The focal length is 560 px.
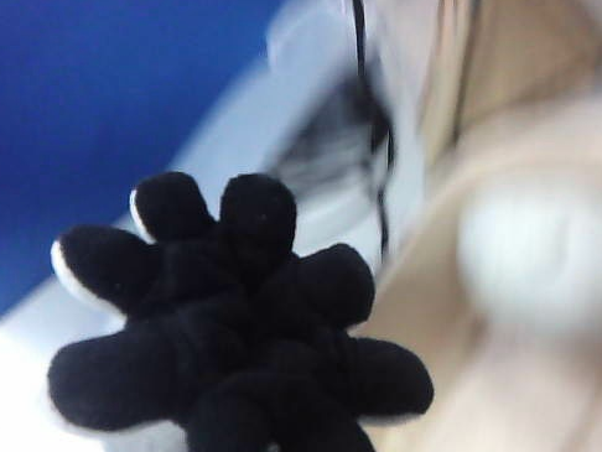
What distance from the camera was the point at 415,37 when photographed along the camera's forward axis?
0.340 m

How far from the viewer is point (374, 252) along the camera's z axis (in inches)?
13.98

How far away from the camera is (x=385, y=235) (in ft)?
1.171

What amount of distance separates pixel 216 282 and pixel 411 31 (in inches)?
10.84

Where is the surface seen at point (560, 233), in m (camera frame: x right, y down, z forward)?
(0.091, 0.003, 0.201)

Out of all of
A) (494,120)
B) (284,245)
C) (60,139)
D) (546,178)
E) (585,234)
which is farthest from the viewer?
(60,139)

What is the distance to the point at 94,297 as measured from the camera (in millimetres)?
108

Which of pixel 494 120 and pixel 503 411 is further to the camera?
pixel 494 120

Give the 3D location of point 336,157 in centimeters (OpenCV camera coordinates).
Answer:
(2.5, -4.8, 40.2)

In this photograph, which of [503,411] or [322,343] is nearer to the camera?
[322,343]

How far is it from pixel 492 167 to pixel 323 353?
0.506 ft

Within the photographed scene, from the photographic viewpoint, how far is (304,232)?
0.388 meters

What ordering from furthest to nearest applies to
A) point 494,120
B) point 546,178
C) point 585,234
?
point 494,120
point 546,178
point 585,234

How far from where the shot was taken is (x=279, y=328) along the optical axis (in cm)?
11.2

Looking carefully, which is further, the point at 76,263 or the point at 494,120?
the point at 494,120

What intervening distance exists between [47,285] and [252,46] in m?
0.268

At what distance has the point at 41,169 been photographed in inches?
16.79

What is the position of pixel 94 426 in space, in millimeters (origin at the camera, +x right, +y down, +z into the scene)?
(-33, 32, 88)

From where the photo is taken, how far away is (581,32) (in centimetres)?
29.5

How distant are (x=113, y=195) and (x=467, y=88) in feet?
0.968

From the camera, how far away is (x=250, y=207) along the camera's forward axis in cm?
12.3

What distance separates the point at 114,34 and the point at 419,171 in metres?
0.232

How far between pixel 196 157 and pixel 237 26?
0.112 metres
